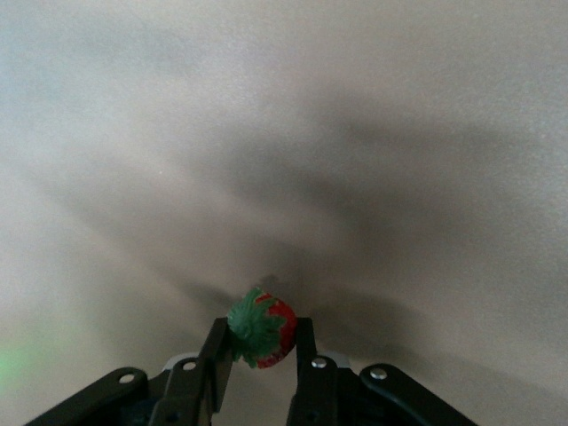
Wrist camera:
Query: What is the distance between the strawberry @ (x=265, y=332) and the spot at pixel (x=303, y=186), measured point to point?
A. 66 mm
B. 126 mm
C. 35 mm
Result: A.
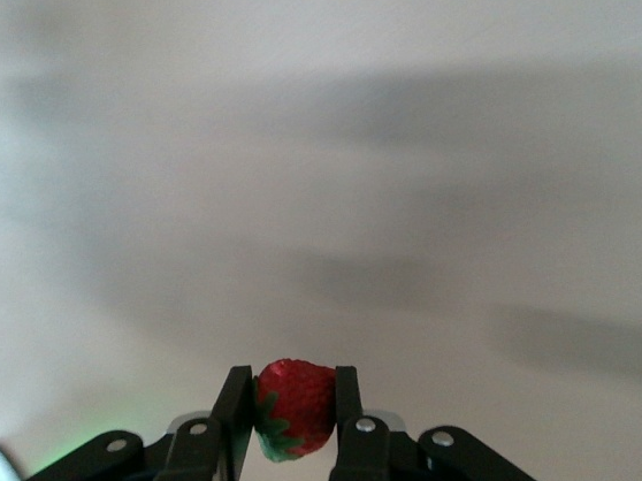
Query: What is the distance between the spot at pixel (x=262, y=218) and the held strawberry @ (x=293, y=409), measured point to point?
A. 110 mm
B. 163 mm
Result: B.
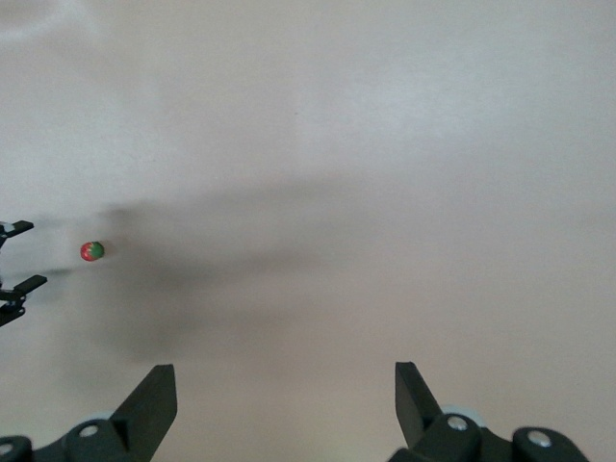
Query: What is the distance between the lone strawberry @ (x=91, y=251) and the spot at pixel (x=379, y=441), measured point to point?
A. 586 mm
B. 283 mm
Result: A.
